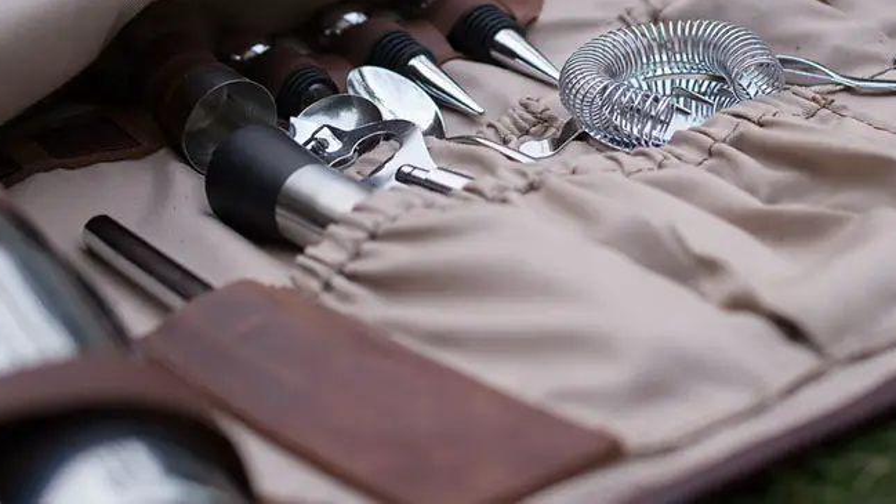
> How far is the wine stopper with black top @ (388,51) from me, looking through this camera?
77.9cm
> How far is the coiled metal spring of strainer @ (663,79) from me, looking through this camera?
75.3cm
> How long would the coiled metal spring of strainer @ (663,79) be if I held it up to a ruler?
7.8cm
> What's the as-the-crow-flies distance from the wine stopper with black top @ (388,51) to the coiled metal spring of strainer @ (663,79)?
10.5cm
